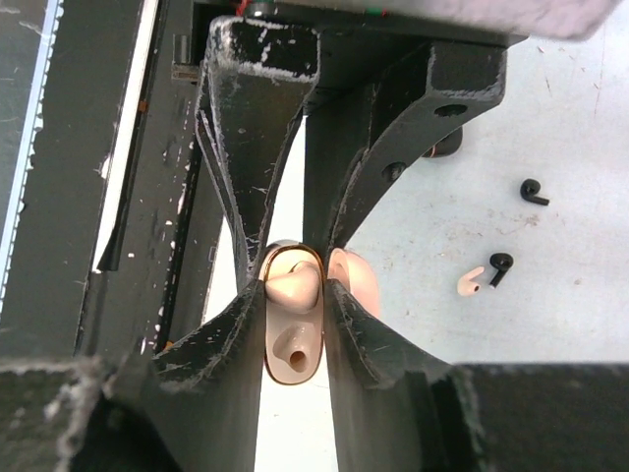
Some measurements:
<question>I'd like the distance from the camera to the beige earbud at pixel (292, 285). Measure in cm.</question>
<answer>14.3 cm</answer>
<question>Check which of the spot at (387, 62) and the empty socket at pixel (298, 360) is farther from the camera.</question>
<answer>the empty socket at pixel (298, 360)</answer>
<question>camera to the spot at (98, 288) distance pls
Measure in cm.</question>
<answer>32.3 cm</answer>
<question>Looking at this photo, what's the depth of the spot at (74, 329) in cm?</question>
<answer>31.8 cm</answer>
